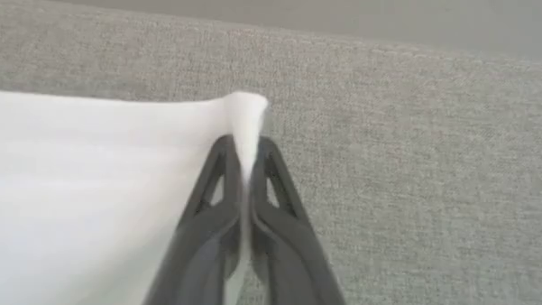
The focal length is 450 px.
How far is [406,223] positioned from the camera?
0.149m

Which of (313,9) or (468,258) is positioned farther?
(313,9)

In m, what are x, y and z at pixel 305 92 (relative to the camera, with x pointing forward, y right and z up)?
(0.167, 0.013, 0.022)

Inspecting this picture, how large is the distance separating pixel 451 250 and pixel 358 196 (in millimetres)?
32

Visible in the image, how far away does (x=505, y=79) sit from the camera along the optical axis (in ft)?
0.603

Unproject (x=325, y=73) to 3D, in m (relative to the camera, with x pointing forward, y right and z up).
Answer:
(0.173, 0.021, 0.030)

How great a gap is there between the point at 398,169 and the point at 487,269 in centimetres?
4.0

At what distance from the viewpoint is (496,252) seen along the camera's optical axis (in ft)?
0.493

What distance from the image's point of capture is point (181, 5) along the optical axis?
22.19 inches

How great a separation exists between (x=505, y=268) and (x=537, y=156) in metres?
0.046

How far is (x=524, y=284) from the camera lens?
148mm

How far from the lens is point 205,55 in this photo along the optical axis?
0.169 m

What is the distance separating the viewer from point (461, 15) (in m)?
0.616

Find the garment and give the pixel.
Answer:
(247, 113)

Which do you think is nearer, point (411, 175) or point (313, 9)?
point (411, 175)

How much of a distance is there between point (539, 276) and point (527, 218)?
1.8 cm

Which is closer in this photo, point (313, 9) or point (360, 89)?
point (360, 89)

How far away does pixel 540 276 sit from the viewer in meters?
0.150
